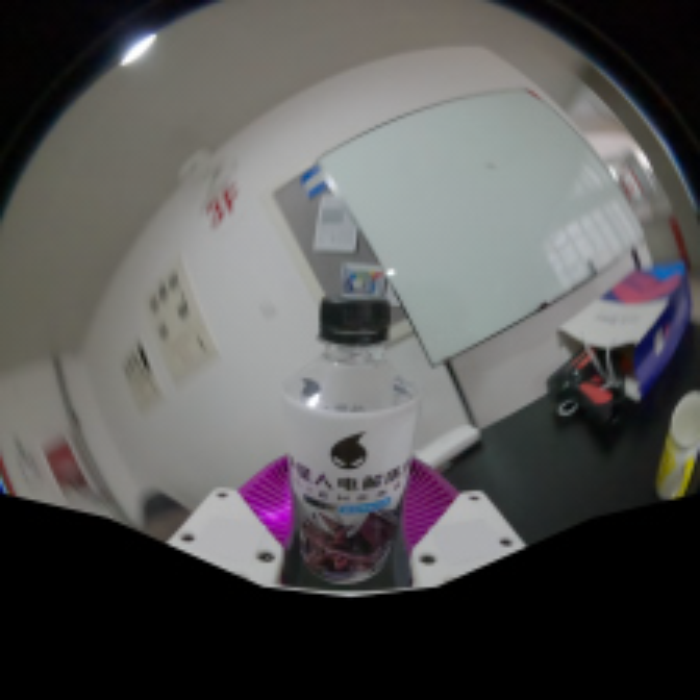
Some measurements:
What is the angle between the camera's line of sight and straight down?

~89°

